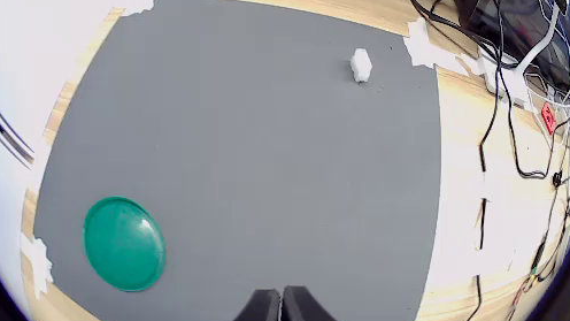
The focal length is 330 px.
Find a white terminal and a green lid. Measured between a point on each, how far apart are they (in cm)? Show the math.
White terminal: at (361, 67), depth ~ 30.6 cm
Green lid: at (122, 243), depth ~ 22.2 cm
Difference across the image ~ 26.3 cm
Depth difference = 30.6 - 22.2 = 8.4 cm
Distance = sqrt(difference across the image**2 + depth difference**2) = sqrt(26.3**2 + 8.4**2) = 27.6 cm
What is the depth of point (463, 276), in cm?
21.4
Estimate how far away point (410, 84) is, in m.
0.319
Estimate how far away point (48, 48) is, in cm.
25.0
